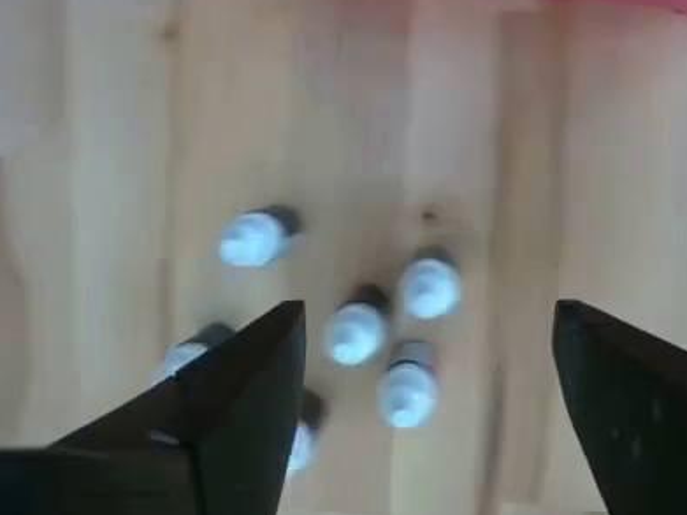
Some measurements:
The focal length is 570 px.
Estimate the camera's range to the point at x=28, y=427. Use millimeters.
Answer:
259 millimeters
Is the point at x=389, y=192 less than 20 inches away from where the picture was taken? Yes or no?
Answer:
Yes
